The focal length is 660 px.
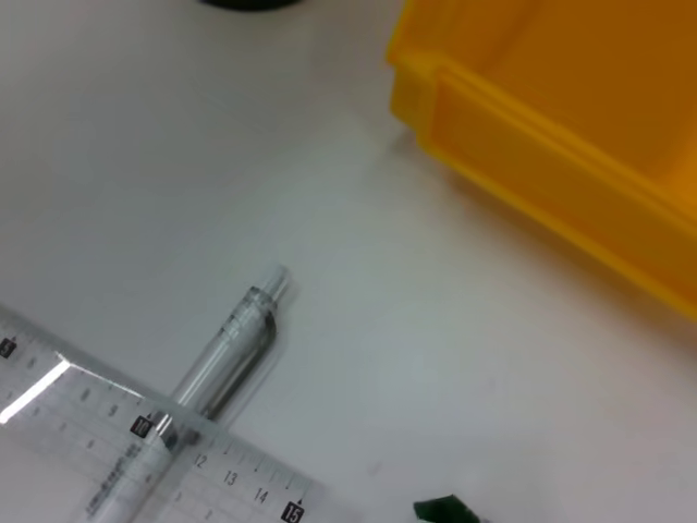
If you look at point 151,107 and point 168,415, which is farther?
point 151,107

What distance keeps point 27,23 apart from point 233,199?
0.106m

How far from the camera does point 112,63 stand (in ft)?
0.794

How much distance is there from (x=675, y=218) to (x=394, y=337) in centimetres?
8.8

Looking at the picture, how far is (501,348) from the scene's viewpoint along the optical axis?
21.3cm

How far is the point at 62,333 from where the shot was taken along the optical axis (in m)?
0.205

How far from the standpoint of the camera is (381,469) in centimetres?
19.7

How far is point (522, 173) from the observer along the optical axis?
189 mm

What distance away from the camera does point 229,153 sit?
23.2 cm

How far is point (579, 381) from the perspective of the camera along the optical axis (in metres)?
0.211

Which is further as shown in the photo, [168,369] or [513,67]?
[513,67]

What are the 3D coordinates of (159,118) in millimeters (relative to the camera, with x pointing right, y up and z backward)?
(-69, 51, -235)

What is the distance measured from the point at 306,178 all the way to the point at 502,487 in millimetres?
119

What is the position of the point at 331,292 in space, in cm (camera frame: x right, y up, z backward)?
(-0.8, -1.0, -21.6)

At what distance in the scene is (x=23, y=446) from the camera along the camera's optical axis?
0.629 ft

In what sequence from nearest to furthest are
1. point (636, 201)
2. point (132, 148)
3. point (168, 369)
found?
point (636, 201) < point (168, 369) < point (132, 148)

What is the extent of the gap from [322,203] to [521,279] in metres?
0.072

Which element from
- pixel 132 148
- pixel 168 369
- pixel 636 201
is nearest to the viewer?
pixel 636 201

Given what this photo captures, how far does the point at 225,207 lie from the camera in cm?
22.5

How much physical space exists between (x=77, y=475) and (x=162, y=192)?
9.3 centimetres

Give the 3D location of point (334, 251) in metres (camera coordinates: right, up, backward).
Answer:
(-0.007, 0.004, -0.221)

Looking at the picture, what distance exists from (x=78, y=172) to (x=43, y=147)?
1.6cm
